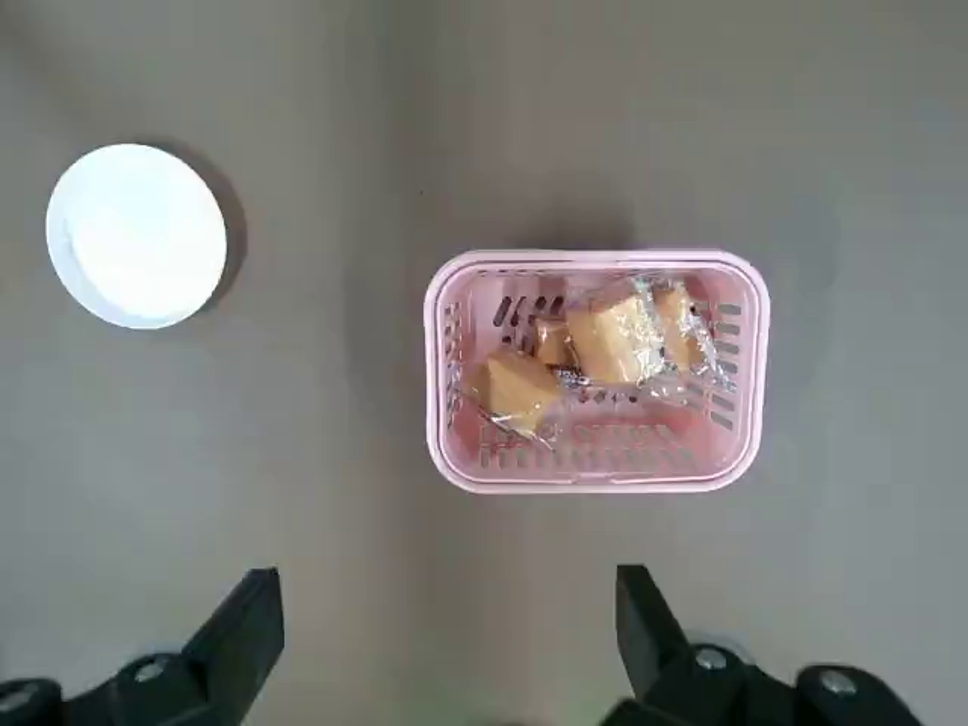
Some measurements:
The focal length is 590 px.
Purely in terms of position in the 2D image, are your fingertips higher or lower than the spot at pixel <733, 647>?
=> The fingertips are higher in the 2D image.
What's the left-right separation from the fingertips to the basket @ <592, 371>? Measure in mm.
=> Estimate: 107 millimeters right.
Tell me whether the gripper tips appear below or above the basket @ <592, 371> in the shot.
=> The gripper tips appear below the basket @ <592, 371> in the shot.
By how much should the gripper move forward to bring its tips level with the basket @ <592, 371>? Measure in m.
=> That'd be 0.399 meters.
